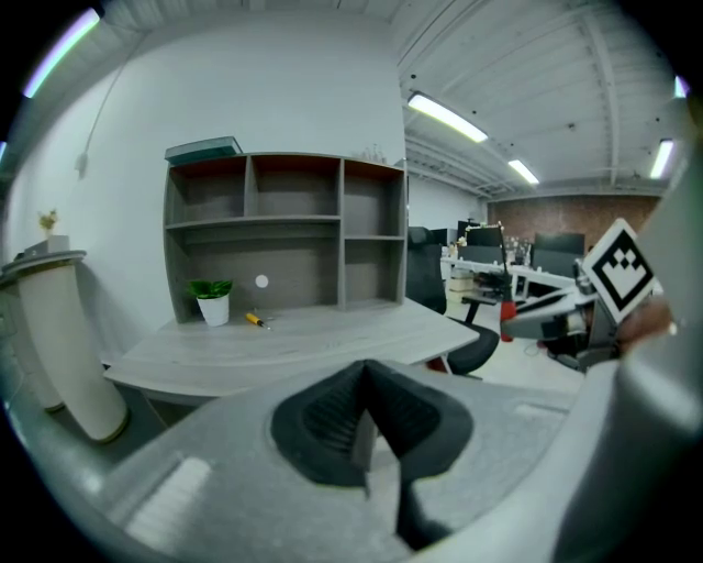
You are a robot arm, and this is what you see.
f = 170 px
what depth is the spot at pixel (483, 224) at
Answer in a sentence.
Seen from the camera, the spot at pixel (483, 224) lies at a depth of 2.095m.
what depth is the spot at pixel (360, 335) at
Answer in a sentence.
Seen from the camera, the spot at pixel (360, 335) lies at a depth of 0.443m.
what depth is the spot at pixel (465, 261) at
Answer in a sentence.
Seen from the camera, the spot at pixel (465, 261) lies at a depth of 2.366m.
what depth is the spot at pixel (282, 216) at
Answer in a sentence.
Seen from the camera, the spot at pixel (282, 216) lies at a depth of 0.478m.
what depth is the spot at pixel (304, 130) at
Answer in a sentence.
Seen from the camera, the spot at pixel (304, 130) lies at a depth of 0.530m.
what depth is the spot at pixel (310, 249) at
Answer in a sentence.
Seen from the camera, the spot at pixel (310, 249) lies at a depth of 0.641m.
